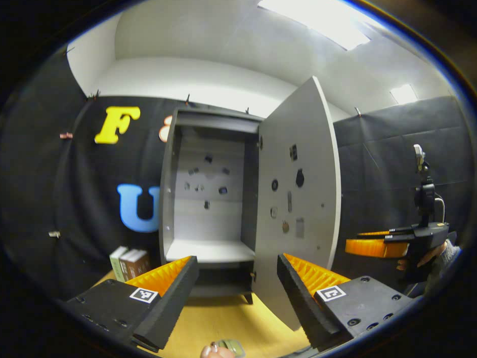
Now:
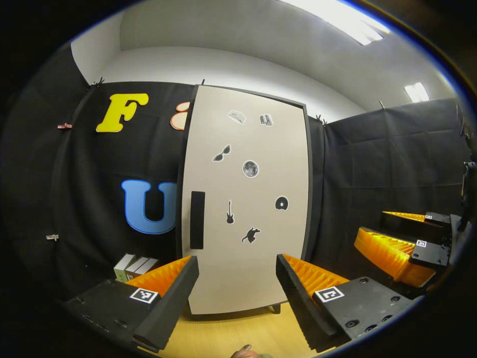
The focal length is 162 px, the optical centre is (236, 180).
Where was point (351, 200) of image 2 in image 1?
hidden
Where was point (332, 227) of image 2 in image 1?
hidden
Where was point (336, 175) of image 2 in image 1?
hidden
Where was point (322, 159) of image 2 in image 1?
hidden
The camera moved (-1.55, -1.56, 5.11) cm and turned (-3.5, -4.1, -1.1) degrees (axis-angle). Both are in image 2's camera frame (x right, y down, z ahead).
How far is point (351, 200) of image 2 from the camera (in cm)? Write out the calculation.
Match in image 1: hidden, so can't triangulate
Depth by eye ≈ 46.3 cm
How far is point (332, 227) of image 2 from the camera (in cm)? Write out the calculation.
Match in image 1: hidden, so can't triangulate
Depth by eye ≈ 50.7 cm
